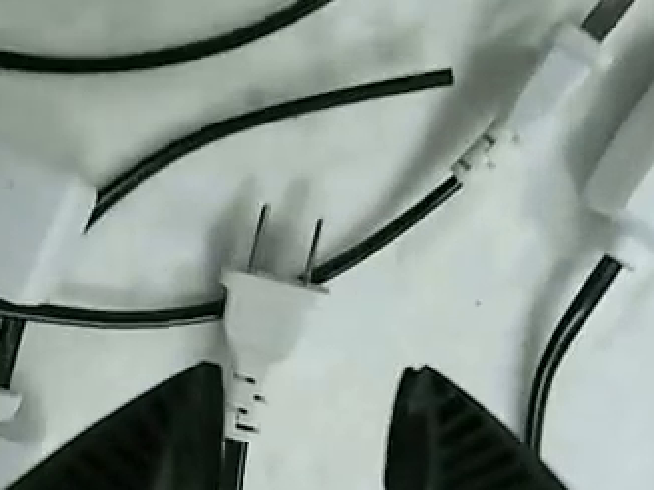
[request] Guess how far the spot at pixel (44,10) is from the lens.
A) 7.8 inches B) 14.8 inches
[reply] A) 7.8 inches
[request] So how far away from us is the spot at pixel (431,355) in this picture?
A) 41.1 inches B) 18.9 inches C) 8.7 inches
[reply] C) 8.7 inches
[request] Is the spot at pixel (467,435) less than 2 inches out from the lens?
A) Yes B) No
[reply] B) No
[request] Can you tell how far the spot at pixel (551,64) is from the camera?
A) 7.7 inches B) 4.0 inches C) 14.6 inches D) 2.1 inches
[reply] A) 7.7 inches
